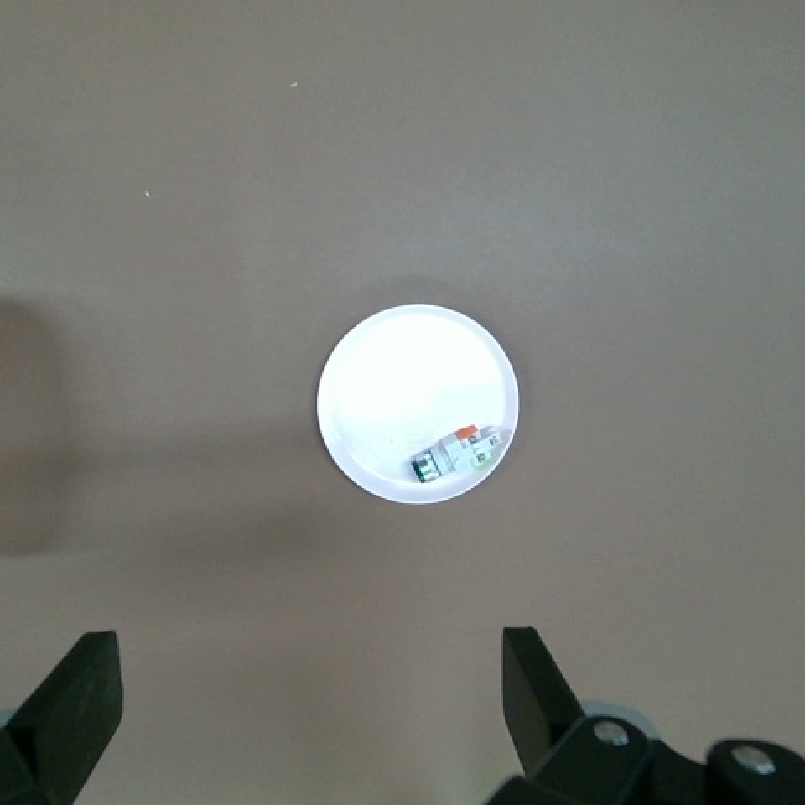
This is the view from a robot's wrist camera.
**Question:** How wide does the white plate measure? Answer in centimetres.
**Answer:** 18.5 cm

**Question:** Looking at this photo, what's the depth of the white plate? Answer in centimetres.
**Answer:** 60.6 cm

